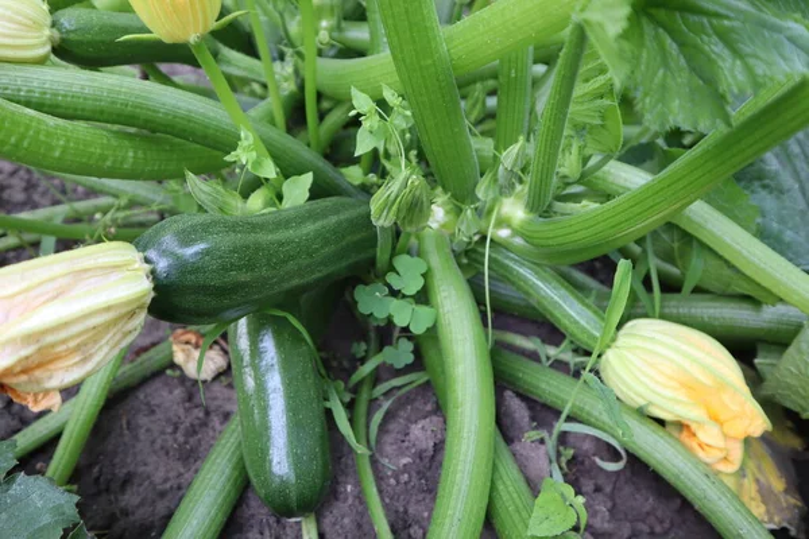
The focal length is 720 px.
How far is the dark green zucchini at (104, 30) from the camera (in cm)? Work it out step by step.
Edge pixels: (52, 25), (239, 45)
Real span ≈ 12.2 cm
Span in pixels = √((239 - 52)² + (45 - 25)²) = 188 px
Depth = focal length · real span / span in pixels = 720 · 12.2 / 188 = 46.7 cm
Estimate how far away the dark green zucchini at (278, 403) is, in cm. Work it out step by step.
Edge pixels: (266, 313), (295, 518)
Real span ≈ 12.5 cm
Span in pixels = √((295 - 266)² + (518 - 313)²) = 207 px
Depth = focal length · real span / span in pixels = 720 · 12.5 / 207 = 43.5 cm
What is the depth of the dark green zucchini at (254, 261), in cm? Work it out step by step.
Edge pixels: (151, 273), (375, 248)
Real span ≈ 12.0 cm
Span in pixels = √((375 - 151)² + (273 - 248)²) = 225 px
Depth = focal length · real span / span in pixels = 720 · 12.0 / 225 = 38.4 cm
